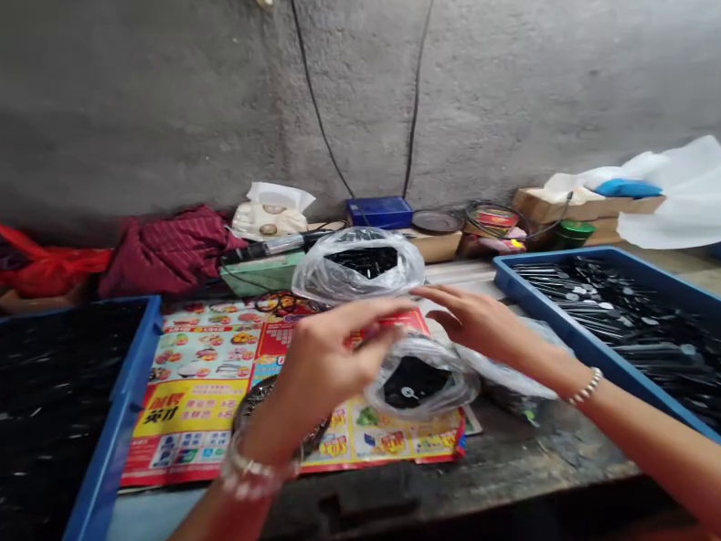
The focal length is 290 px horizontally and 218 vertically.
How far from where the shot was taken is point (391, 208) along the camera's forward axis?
24.24 inches

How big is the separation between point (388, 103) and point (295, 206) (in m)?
0.32

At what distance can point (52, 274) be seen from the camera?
1.703 ft

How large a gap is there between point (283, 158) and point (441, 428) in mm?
632

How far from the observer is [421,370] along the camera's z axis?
17.36 inches

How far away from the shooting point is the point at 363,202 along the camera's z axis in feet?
2.15

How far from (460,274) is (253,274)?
0.43 m

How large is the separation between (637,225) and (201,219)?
38.53 inches

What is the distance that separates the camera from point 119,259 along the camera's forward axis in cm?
47.7

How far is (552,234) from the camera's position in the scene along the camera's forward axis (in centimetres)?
70.1

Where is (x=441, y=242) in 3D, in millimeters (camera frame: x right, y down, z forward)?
(179, -85, 642)

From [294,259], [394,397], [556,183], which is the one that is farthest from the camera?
[556,183]

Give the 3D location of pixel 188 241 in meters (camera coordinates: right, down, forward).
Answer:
(-0.300, -0.067, 0.486)

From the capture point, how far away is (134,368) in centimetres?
38.4

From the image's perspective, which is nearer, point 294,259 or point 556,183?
point 294,259

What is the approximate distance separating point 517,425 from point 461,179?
0.61 meters

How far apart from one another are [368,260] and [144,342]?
374mm

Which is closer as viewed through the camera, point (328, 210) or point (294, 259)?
point (294, 259)

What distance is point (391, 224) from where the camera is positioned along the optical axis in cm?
62.9

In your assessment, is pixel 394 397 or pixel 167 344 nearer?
pixel 394 397

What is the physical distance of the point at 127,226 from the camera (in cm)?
49.2

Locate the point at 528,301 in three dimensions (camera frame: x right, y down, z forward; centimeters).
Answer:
(30.8, 7.3, 55.1)

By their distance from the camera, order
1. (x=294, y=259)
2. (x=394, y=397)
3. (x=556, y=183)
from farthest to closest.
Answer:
1. (x=556, y=183)
2. (x=294, y=259)
3. (x=394, y=397)
